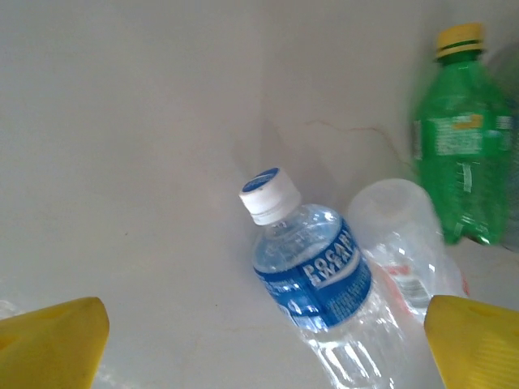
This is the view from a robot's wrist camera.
Operator: Assume the green bottle seen at column 464, row 115 stays where it is. Does the gripper need to move right to align with it? Write 1 for yes and 0 for no.
Robot: 1
Operator: Is the Pocari Sweat bottle seen at column 310, row 265 horizontally offset to the right of the gripper? Write 1 for yes and 0 for no.
Robot: 1
Operator: For the green bottle seen at column 464, row 115 to reach the Pocari Sweat bottle seen at column 310, row 265, which vertical direction in the image does it need to move?
Robot: down
